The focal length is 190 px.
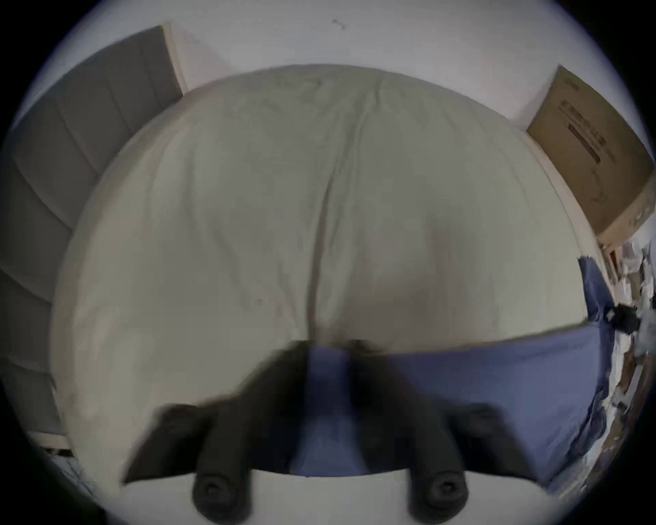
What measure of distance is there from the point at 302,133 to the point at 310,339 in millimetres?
214

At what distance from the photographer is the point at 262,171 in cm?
16.4

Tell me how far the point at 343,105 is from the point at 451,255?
10.60 inches

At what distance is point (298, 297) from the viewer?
0.119 m

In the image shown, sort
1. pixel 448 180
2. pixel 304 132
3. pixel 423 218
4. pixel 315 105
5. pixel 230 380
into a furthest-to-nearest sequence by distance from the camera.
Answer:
pixel 315 105
pixel 304 132
pixel 448 180
pixel 423 218
pixel 230 380

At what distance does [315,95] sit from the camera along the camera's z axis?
10.03 inches

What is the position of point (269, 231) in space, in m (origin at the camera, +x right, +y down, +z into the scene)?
(-0.044, -0.023, 0.137)

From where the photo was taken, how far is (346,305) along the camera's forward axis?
11.8cm

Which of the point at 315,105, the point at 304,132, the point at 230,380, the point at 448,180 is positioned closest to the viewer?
the point at 230,380

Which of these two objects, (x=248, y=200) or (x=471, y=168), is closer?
(x=248, y=200)

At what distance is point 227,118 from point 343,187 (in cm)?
24.7

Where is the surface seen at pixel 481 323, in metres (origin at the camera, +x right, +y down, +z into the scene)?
(0.117, 0.046, 0.113)

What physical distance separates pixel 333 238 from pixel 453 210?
4.72 inches

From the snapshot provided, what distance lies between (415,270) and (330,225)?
2.74 inches

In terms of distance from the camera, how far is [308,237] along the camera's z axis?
5.36 inches

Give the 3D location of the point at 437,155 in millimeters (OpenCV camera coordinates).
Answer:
(133, -133, 190)

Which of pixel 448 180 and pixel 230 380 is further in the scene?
pixel 448 180

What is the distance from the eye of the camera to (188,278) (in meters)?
0.121

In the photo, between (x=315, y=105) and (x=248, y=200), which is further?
(x=315, y=105)

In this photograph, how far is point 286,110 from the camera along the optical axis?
22.3cm

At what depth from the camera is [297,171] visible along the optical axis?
6.45 inches

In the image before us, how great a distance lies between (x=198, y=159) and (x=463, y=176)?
1.035 feet

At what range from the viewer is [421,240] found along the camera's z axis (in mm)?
139
